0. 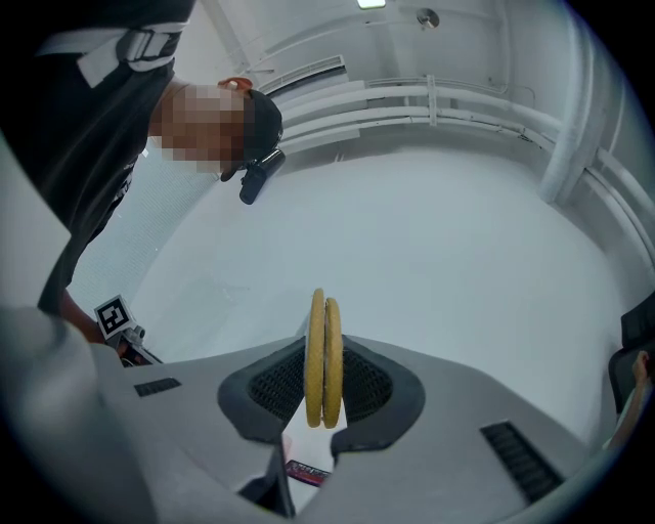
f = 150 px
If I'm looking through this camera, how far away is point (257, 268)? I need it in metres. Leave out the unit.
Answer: 0.761
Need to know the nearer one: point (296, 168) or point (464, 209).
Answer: point (464, 209)
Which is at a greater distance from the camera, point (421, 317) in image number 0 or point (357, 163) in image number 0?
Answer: point (357, 163) in image number 0
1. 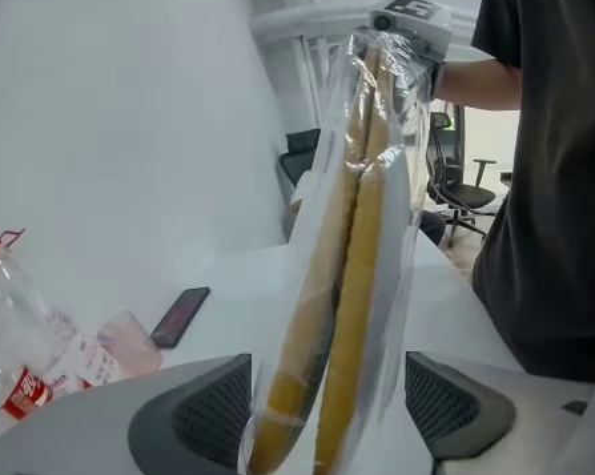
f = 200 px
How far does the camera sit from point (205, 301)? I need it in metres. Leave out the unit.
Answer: 0.421
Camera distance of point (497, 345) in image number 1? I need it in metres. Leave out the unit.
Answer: 0.150
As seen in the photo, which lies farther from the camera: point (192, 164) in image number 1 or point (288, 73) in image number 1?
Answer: point (288, 73) in image number 1
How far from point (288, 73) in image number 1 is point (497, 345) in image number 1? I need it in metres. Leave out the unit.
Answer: 2.359
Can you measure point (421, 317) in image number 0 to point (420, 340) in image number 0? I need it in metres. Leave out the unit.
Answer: 0.073
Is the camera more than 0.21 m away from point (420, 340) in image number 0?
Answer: Yes.
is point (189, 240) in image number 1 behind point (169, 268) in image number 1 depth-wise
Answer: Yes.
